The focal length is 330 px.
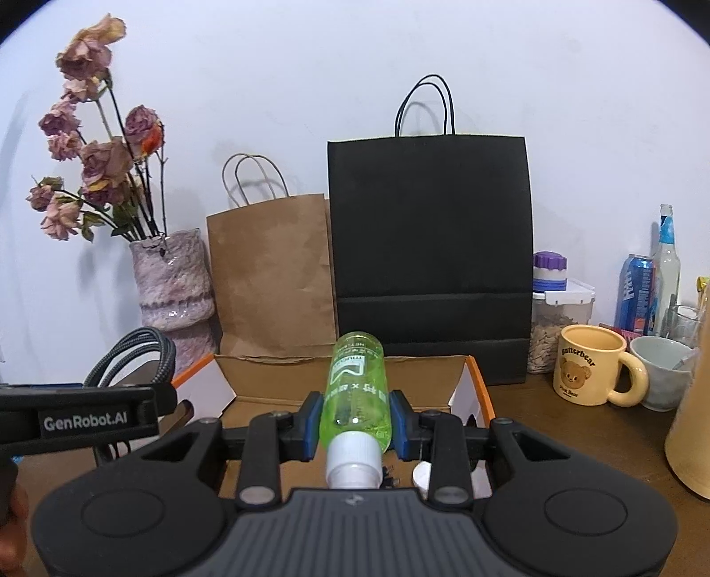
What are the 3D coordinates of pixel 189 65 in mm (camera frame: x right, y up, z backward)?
(-317, 483, -422)

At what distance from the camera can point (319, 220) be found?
445 millimetres

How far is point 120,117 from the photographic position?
43.9 centimetres

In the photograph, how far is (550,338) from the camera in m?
0.401

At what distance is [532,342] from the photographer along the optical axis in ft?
1.349

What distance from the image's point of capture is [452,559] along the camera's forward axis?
39 mm

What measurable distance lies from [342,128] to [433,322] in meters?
0.322

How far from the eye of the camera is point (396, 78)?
41.0 cm

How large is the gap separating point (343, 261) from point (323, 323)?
4.16 inches

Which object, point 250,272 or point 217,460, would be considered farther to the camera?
point 250,272

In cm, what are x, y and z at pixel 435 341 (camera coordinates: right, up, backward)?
(10.1, -2.8, -41.3)

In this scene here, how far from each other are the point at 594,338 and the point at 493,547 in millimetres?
449

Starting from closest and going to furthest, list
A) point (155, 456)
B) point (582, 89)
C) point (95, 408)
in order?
point (155, 456)
point (95, 408)
point (582, 89)

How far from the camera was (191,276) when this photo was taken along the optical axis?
0.457 metres

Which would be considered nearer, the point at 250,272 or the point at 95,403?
the point at 95,403

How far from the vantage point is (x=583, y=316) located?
0.381 meters

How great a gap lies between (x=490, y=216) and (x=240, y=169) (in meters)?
0.393

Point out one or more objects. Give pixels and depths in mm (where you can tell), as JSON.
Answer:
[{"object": "open cardboard box", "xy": [277, 379], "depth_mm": 403}, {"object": "white cap", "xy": [353, 464], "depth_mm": 98}, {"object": "table", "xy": [577, 444]}, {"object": "yellow mug", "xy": [590, 368], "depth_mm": 315}]
